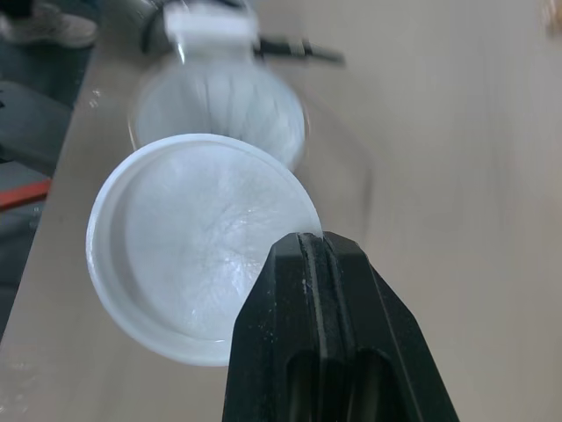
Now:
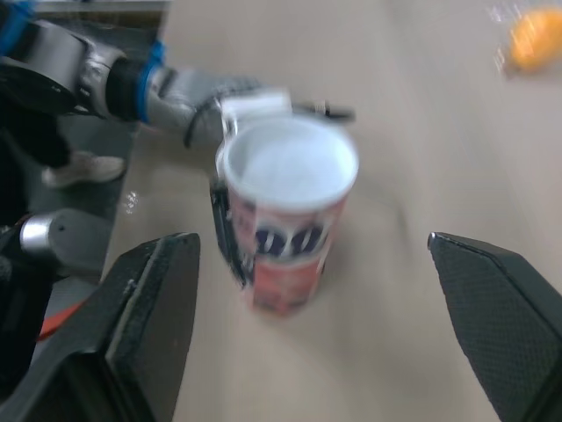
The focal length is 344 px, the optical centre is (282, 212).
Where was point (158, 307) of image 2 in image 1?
on the gripper
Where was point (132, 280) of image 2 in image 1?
on the gripper
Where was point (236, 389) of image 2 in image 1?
hidden
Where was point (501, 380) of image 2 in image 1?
on the gripper
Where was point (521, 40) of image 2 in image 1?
out of view
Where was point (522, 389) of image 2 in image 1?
on the gripper
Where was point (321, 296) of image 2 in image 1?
hidden
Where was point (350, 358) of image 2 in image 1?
hidden
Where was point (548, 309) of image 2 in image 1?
on the gripper
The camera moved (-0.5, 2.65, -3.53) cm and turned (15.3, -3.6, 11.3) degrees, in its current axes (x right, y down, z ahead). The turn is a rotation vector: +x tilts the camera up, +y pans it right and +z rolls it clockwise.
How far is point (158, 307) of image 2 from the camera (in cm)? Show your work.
In image 1: it moves with the camera, so can't triangulate
Depth by eye ≈ 6.5 cm
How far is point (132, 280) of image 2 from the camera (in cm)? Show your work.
In image 1: it moves with the camera, so can't triangulate
Depth by eye ≈ 6.7 cm
